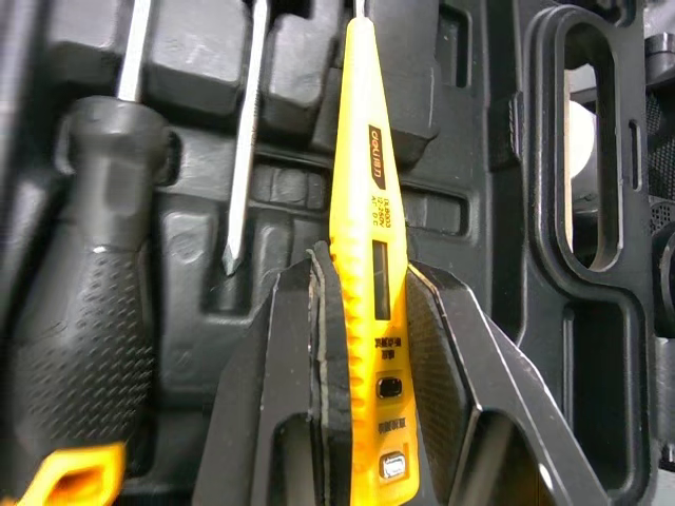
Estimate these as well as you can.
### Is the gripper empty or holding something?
The gripper has its jaws around a yellow voltage tester.

### Pixel column 616, row 407 from pixel column 273, row 23, distance in cm?
16 centimeters

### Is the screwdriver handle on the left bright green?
No, the screwdriver handle on the left is black.

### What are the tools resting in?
They are in a black molded plastic tool case.

### Tell me if the yellow tester pen at column 365, row 211 is nearer to the camera than 5.7 centimeters. True or false?
false

### Estimate the true distance between pixel column 460, row 163 and the yellow tester pen at column 365, row 211. In cm, please.
6 centimeters

### please estimate depth for pixel column 537, row 148
In cm, please.
14 centimeters

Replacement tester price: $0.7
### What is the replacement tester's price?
The replacement tester costs $0.7.

